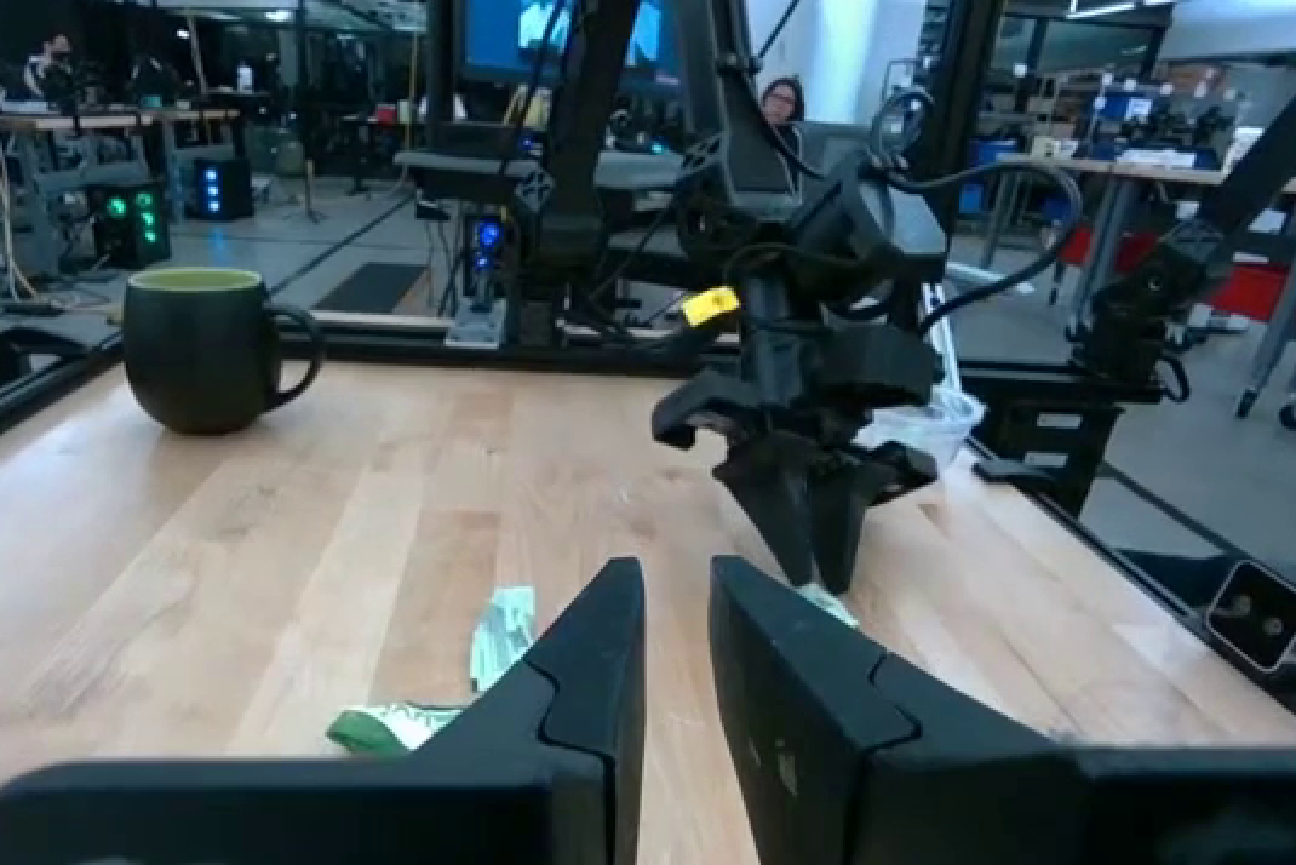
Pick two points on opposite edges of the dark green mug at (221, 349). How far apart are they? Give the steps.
Real size ≈ 11.8 cm
Edge pixels: (221, 270), (221, 432)
Size in pixels = 432 - 270 = 162 px
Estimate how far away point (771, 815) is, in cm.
8.0
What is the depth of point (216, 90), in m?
4.26
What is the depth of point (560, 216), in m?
0.68
